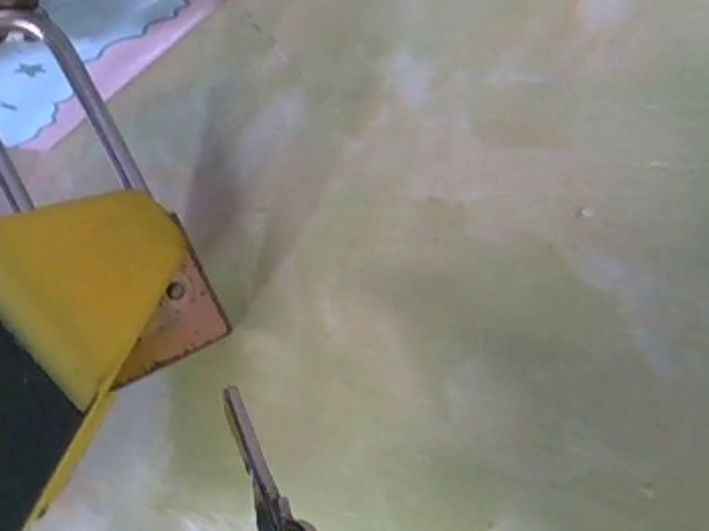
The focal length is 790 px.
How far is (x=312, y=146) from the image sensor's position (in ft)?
0.462

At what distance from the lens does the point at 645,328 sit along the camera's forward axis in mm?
96

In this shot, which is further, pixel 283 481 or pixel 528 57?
pixel 283 481

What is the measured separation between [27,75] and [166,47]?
1.23 inches

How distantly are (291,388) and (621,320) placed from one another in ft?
0.213

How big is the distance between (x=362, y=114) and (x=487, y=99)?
0.025 m

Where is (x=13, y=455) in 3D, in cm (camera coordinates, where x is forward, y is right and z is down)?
(11.5, -5.2, 2.9)

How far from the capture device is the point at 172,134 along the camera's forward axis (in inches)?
6.90

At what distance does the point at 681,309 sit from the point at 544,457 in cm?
2.7

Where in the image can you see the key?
(257, 467)

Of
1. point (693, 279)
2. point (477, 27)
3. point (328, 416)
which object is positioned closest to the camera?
point (693, 279)

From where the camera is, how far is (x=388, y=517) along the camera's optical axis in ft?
0.413

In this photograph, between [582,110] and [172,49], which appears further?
[172,49]

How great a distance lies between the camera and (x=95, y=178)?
202 mm

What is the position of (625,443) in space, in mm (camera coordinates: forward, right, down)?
(98, 33, 22)

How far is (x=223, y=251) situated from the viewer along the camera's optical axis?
0.160 metres

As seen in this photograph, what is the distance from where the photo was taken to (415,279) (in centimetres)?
12.3

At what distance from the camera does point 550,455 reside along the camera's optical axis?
10.5 cm
